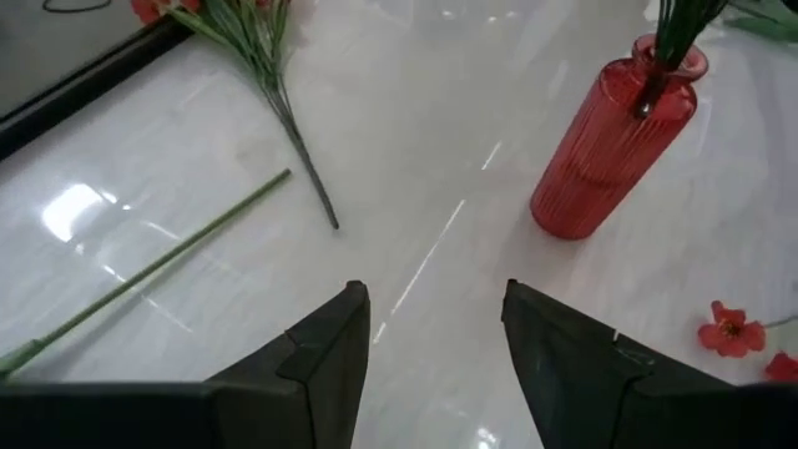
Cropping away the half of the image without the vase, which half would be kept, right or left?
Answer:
Right
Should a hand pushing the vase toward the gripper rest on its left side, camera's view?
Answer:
No
